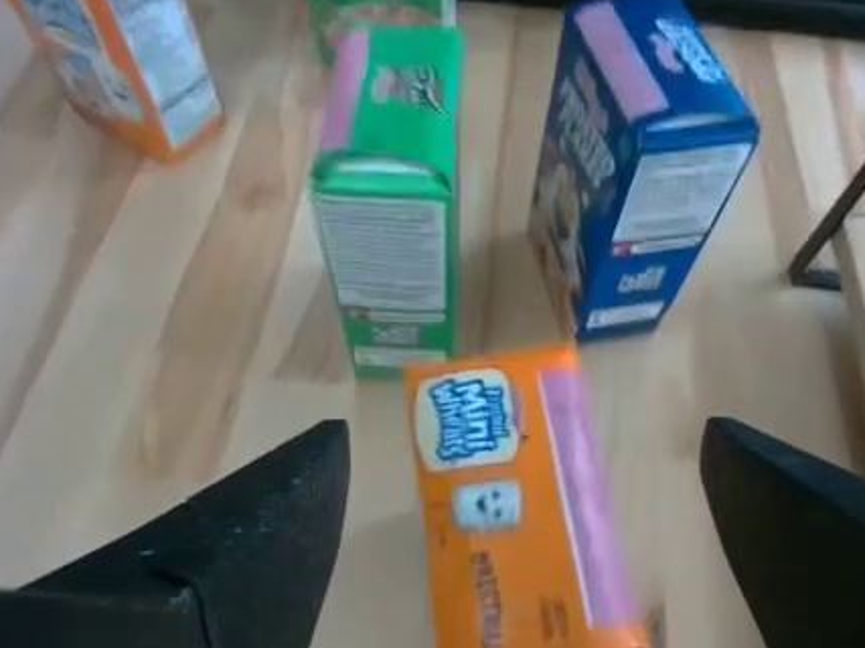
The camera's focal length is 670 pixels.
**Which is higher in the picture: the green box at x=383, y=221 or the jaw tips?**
The green box at x=383, y=221

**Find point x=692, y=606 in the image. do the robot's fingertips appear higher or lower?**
Higher

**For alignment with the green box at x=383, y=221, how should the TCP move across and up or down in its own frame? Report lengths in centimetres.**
4.0 cm to the left, 2.1 cm up

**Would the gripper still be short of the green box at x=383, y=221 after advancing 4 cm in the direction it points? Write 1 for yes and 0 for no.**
1

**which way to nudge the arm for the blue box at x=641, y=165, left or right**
Right

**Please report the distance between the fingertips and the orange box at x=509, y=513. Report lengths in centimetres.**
About 2.9 cm

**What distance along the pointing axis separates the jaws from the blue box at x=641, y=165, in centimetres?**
About 11.3 cm

